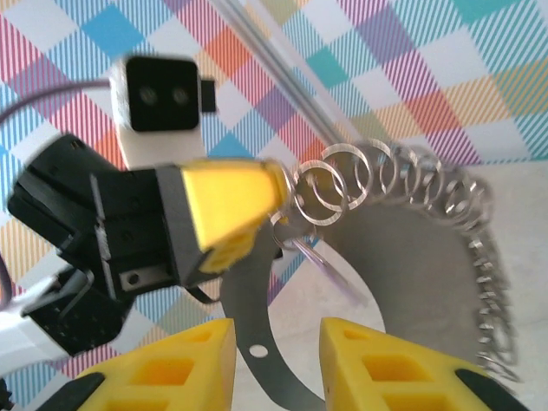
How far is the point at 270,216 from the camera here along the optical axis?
0.13 m

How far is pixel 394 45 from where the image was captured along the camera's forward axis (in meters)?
0.61

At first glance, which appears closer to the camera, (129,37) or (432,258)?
(432,258)

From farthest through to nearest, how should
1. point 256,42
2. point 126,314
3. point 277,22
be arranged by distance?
point 256,42 → point 277,22 → point 126,314

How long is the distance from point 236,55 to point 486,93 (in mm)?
534

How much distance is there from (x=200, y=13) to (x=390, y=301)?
81.3 centimetres

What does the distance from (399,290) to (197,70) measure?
0.519 ft

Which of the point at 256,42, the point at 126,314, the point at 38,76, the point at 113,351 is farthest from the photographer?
the point at 256,42

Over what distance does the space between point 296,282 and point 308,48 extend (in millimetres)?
525

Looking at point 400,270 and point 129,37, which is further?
point 129,37

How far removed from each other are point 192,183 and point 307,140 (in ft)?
2.62

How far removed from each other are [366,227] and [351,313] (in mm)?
513

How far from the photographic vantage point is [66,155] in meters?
0.23

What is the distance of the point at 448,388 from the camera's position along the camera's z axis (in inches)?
2.26

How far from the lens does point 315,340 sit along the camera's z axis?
0.62 metres

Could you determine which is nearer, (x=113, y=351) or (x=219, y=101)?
(x=113, y=351)

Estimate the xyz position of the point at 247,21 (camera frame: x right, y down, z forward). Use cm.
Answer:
(-6.2, -43.1, 79.4)

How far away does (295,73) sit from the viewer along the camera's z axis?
0.84 metres

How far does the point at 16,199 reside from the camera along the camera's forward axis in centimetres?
23.2

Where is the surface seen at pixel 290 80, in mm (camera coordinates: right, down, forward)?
(40, -313, 851)

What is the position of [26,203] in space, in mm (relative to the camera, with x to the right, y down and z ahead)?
(-171, -1, 232)

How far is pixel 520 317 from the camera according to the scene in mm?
413

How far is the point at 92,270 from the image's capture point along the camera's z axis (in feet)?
0.82
